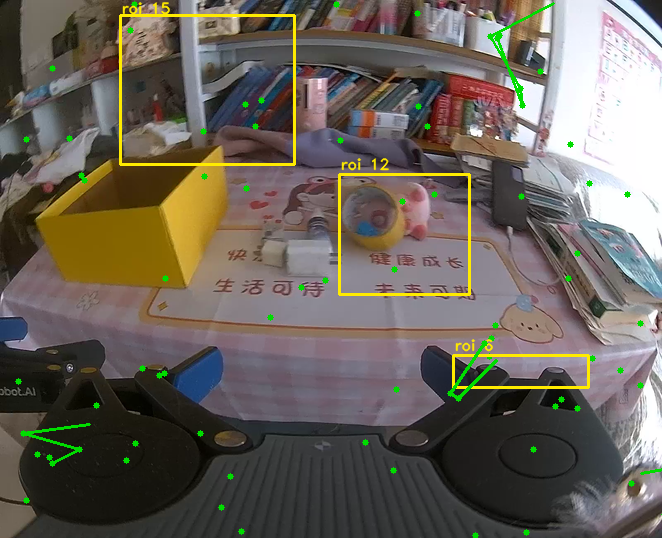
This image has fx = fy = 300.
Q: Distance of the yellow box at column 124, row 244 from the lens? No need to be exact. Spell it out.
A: three hundred twenty-three millimetres
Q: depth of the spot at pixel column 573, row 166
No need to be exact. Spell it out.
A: seven hundred seventy-one millimetres
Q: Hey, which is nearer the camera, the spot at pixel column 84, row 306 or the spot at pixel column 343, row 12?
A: the spot at pixel column 84, row 306
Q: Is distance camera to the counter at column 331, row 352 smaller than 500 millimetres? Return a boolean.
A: true
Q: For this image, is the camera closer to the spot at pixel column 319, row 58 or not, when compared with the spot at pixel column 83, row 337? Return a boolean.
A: false
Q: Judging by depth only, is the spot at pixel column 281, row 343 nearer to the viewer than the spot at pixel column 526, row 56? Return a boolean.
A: true
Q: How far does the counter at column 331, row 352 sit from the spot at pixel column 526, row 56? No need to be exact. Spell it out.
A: eight hundred twenty-nine millimetres
